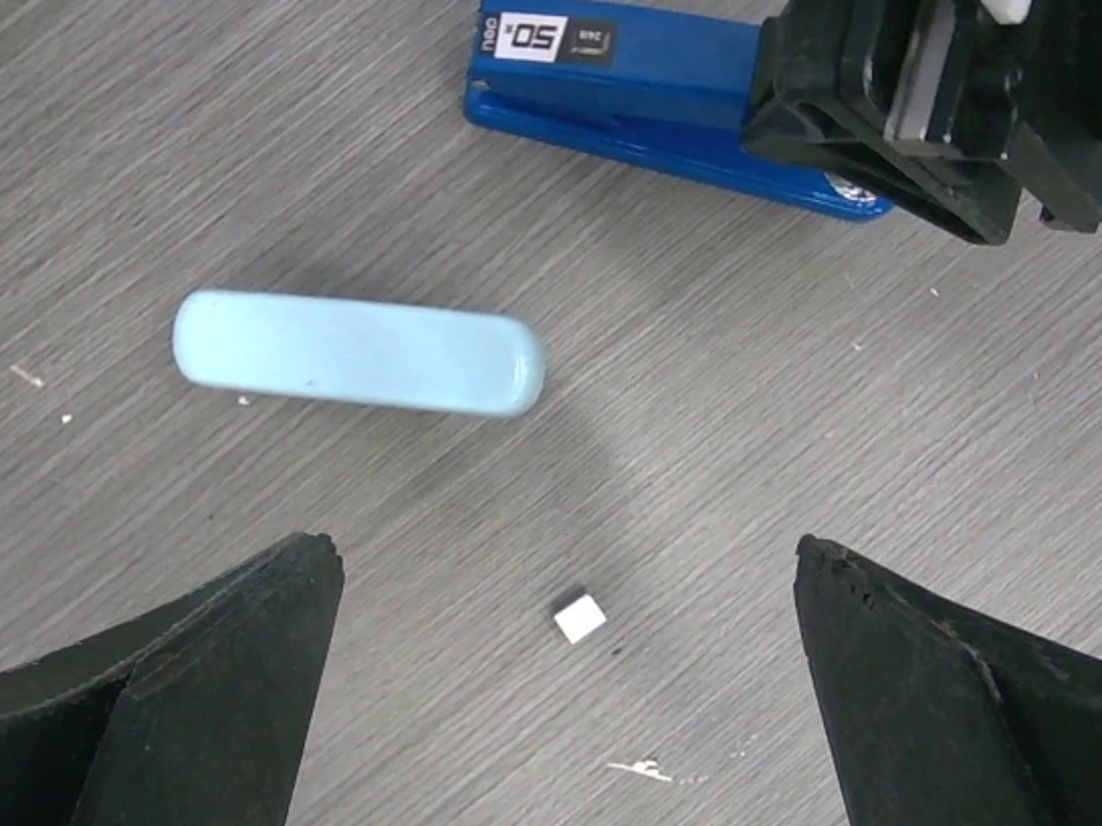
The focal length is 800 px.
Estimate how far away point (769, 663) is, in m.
0.28
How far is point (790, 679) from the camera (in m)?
0.28
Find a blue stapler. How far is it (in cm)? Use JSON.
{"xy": [644, 87], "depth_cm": 21.9}
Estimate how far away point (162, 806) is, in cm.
8.6
